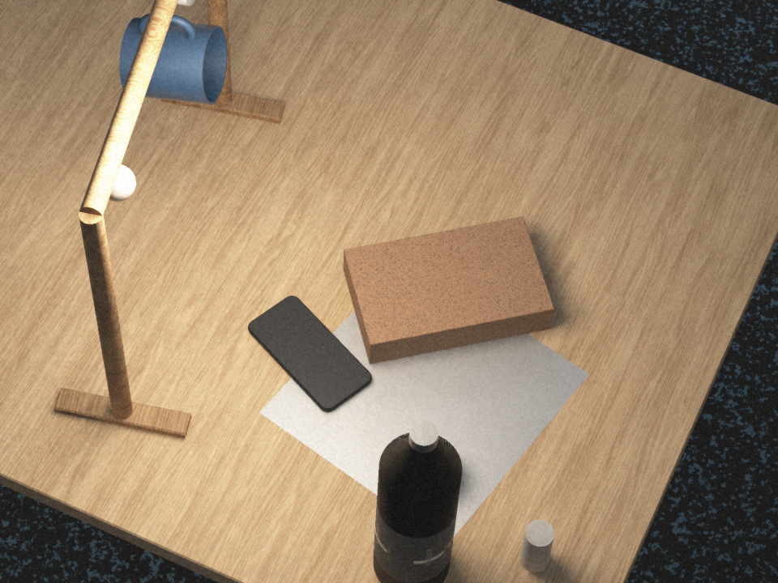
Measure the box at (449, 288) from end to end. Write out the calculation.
True size ≈ 23.4 cm
Endpoints: (354, 307), (541, 271)
Size in pixels = √((541 − 354)² + (307 − 271)²) = 190 px
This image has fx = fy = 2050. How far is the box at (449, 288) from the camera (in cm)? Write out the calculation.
Depth = focal length × true size / size in pixels = 2050 × 23.4 / 190 = 252.5 cm
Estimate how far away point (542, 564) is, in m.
2.33
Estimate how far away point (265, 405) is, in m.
2.45
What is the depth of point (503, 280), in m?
2.50
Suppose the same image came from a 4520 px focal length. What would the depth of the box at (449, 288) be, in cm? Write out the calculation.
Depth = focal length × true size / size in pixels = 4520 × 23.4 / 190 = 556.7 cm
